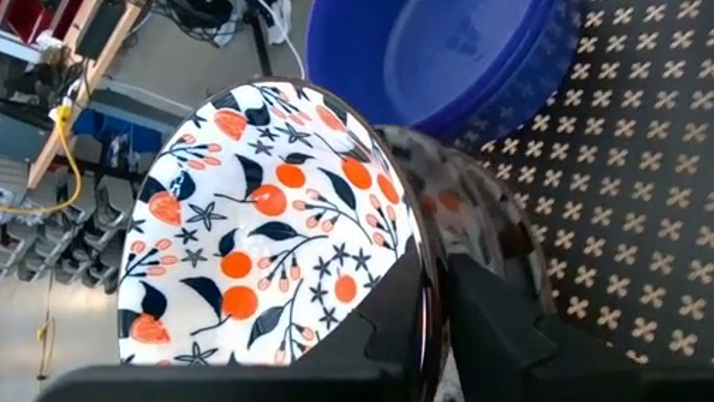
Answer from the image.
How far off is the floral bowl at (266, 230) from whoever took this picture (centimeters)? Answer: Roughly 17.0 cm.
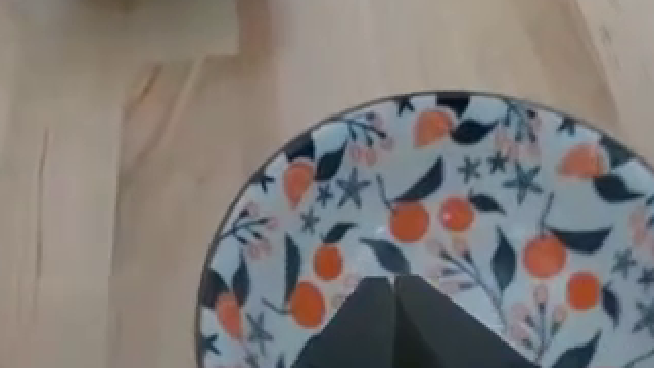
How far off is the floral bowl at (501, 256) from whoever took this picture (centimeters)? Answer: Roughly 19.5 cm.
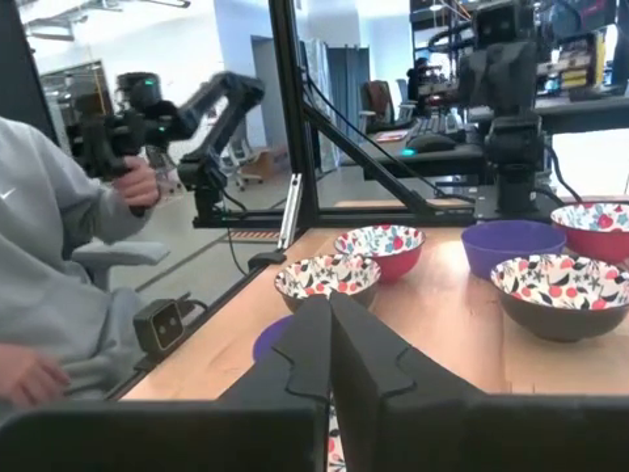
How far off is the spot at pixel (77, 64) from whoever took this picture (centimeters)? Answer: Roughly 416.8 cm.
